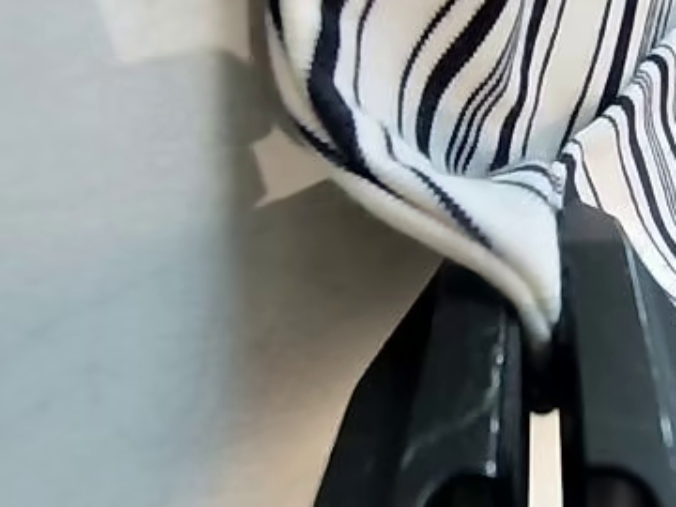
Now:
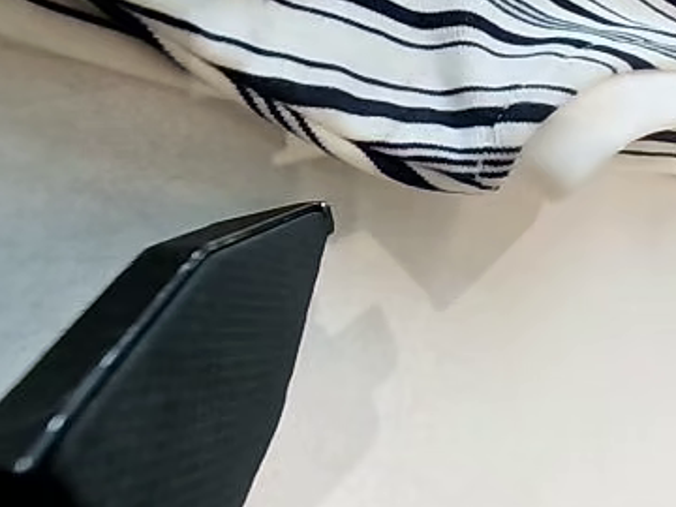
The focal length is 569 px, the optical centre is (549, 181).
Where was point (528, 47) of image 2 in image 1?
moved
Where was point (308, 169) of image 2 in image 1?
moved
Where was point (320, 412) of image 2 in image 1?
hidden
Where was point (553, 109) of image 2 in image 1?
moved
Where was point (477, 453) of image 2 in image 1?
hidden
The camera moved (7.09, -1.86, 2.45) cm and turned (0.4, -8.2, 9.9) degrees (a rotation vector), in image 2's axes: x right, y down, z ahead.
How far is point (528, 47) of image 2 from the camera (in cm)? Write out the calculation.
Same point in image 1: it moved, so can't triangulate
Estimated depth: about 12.5 cm
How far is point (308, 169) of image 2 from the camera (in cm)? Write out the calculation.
Same point in image 1: it moved, so can't triangulate
Estimated depth: about 9.9 cm
